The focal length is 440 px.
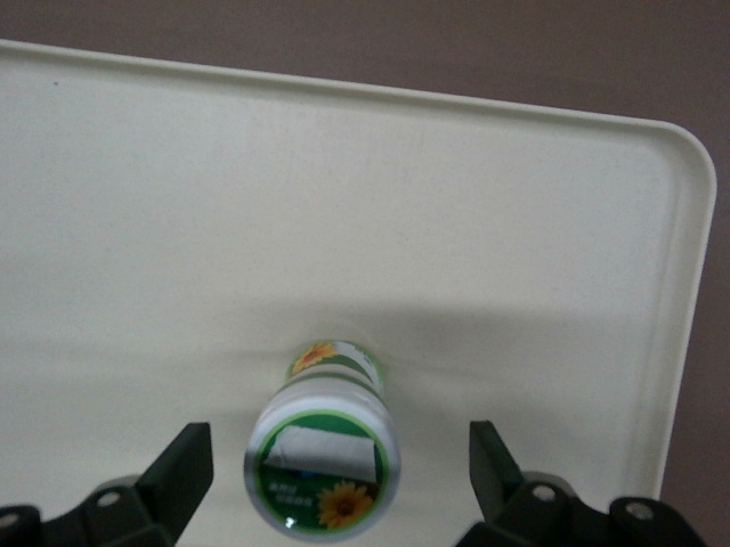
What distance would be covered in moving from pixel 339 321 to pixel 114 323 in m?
0.116

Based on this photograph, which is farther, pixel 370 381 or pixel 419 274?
pixel 419 274

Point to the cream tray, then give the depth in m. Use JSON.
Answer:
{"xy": [343, 172], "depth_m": 0.222}

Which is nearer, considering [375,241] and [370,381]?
[370,381]

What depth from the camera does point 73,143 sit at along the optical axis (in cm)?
21.6

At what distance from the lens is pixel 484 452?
0.119 metres

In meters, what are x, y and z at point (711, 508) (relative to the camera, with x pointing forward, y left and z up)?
(0.249, -0.194, -0.134)

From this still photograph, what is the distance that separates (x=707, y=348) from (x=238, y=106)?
0.920 ft

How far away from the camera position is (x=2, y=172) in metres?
0.216

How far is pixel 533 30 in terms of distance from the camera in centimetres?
21.9

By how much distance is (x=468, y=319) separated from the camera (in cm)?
23.1

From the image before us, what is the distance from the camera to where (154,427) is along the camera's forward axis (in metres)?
0.231

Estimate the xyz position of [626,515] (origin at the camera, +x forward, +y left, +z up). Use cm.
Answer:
(8.8, -5.2, -4.9)

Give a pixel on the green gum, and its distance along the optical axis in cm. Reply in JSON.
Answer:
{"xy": [327, 454], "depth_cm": 14.7}

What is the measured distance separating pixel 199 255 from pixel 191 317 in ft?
0.106

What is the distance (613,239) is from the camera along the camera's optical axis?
0.753 feet

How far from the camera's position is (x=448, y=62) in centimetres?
21.9

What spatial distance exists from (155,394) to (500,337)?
7.25 inches

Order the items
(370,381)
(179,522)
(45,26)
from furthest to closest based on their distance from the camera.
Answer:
(45,26)
(370,381)
(179,522)
